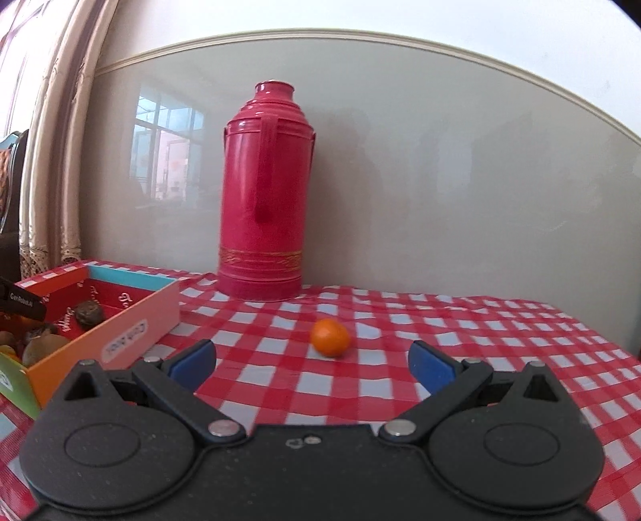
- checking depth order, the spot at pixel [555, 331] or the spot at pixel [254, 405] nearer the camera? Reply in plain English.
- Between the spot at pixel [555, 331] and the spot at pixel [254, 405], the one more in the foreground is the spot at pixel [254, 405].
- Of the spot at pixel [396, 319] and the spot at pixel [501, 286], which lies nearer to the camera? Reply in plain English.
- Between the spot at pixel [396, 319] and the spot at pixel [501, 286], the one more in the foreground is the spot at pixel [396, 319].
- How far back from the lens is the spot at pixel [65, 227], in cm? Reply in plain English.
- Looking through the camera, the spot at pixel [65, 227] is about 55.4 centimeters away.
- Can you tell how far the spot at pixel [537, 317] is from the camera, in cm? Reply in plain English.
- The distance from the camera to the spot at pixel [537, 317] comes out to 44.7 centimeters.
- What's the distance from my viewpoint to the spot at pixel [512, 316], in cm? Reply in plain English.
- The spot at pixel [512, 316] appears at a camera distance of 45.5 centimeters.
